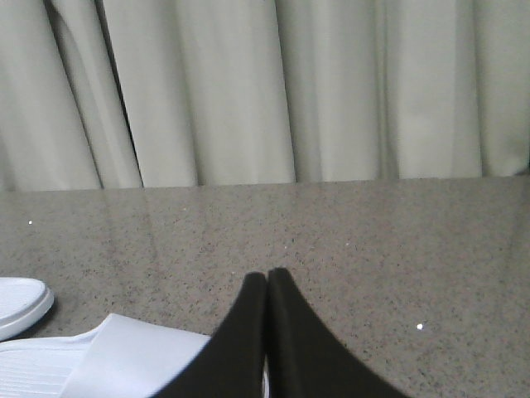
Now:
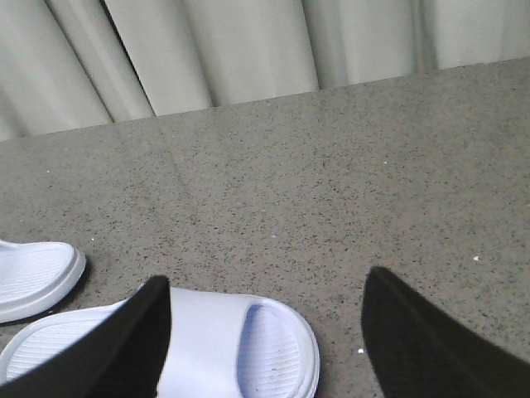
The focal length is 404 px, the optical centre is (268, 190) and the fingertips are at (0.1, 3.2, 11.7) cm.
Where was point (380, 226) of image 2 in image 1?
[337, 294]
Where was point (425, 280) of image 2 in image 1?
[373, 341]
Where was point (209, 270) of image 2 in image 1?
[174, 319]
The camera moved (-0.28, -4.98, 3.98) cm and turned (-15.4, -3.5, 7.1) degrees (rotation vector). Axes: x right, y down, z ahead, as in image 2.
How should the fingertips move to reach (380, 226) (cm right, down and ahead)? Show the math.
In image 1: (337, 294)
Lens distortion: small
Without the rotation = (337, 294) rotated by (15.4, 3.5, -7.1) degrees = (366, 173)
Shift in y = 173 - 226 = -53 px
Pixels from centre = 173 - 190 = -17 px
Depth = (focal length × move down - pixels from centre × move ahead) / shift = (404 × (-4.98) - (-17) × 3.98) / (-53) = (-2011.92 - (-67.66)) / (-53) = -1944.26 / (-53) = 36.7 cm
Right of the camera = (x - centre x) × depth / focal length = (380 - 268) × 36.7 / 404 = 10.2 cm
Down from the camera = (y - centre y) × depth / focal length = (226 - 190) × 36.7 / 404 = 3.3 cm
From the fingertips = (right, down, depth) - fingertips = (10.2, 3.3, 36.7) - (0.1, 3.2, 11.7) = (10.1, 0.1, 25.0) cm
Would closing now pinch that exact spot? no
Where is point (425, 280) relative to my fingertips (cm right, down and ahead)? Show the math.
In image 1: (373, 341)
Lens distortion: small
Without the rotation = (373, 341) rotated by (15.4, 3.5, -7.1) degrees = (404, 213)
Shift in y = 213 - 280 = -67 px
Pixels from centre = 213 - 190 = 23 px
Depth = (focal length × move down - pixels from centre × move ahead) / shift = (404 × (-4.98) - 23 × 3.98) / (-67) = (-2011.92 - 91.54) / (-67) = -2103.46 / (-67) = 31.4 cm
Right of the camera ≈ 12.0 cm
Down from the camera ≈ 6.9 cm
From the fingertips = (right, down, depth) - fingertips = (12.0, 6.9, 31.4) - (0.1, 3.2, 11.7) = (11.9, 3.7, 19.7) cm
Would closing now pinch that exact spot? no
